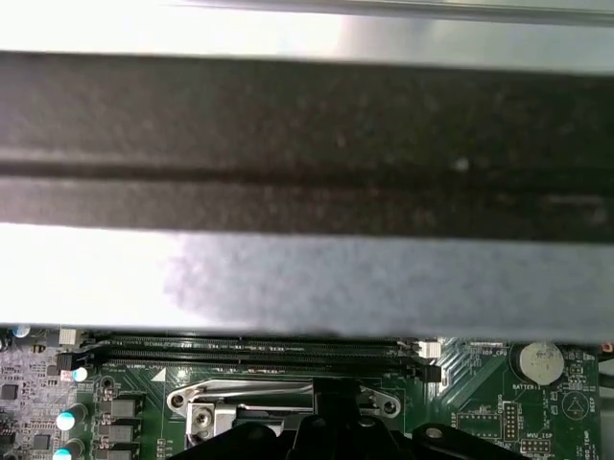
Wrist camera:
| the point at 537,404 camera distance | 170 millimetres |
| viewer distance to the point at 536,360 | 166 millimetres |
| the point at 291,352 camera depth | 169 millimetres |
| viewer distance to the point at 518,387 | 170 millimetres |
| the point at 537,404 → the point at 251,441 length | 143 millimetres |
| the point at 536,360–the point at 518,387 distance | 16 millimetres |
